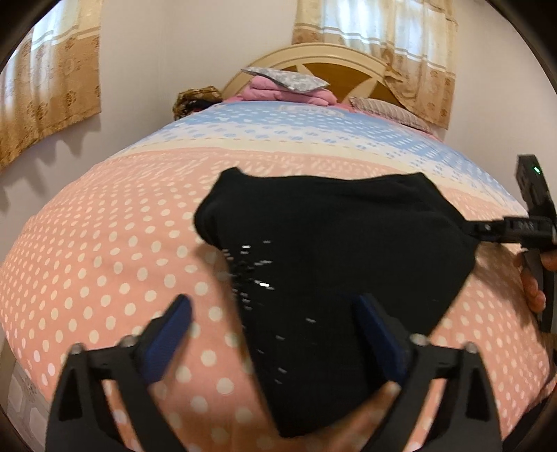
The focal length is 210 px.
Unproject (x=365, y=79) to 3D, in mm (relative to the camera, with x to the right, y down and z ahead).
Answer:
(749, -1279, 1241)

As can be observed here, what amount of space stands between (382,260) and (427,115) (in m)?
2.048

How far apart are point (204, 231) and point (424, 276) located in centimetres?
15.1

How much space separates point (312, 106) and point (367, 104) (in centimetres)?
59.9

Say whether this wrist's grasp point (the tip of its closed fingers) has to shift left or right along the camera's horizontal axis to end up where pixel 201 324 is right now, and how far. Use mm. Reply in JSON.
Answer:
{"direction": "left", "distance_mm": 42}

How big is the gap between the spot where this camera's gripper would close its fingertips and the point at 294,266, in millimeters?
30

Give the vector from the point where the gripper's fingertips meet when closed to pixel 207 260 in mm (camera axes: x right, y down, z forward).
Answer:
(-47, -19, 20)

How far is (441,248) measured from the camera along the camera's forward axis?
0.442 ft

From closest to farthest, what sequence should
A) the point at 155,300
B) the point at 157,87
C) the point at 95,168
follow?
the point at 155,300 < the point at 95,168 < the point at 157,87

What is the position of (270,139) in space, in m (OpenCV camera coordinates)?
(-0.004, -0.199, 0.400)

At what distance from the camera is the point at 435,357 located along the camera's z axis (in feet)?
0.165

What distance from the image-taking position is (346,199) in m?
0.156

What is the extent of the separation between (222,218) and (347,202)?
0.094 metres

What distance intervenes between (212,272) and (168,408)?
0.096 m

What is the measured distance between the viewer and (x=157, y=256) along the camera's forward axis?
0.484 ft

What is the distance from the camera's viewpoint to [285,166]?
11.65 inches

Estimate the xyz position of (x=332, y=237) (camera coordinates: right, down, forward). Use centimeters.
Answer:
(3.7, 0.0, 12.9)

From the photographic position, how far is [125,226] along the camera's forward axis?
16.8 centimetres

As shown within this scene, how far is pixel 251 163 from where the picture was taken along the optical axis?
0.969 feet

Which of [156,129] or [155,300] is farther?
[156,129]

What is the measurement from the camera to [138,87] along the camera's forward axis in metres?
1.031

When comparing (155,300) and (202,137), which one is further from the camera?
(202,137)

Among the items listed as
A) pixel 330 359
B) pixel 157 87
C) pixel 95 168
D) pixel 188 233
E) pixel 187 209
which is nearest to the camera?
pixel 330 359

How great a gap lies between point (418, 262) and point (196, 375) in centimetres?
15.9

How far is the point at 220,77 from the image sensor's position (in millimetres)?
1384

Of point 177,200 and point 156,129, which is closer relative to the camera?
point 177,200

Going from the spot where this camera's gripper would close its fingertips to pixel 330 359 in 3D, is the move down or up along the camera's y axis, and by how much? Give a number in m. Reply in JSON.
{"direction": "down", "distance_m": 0.020}
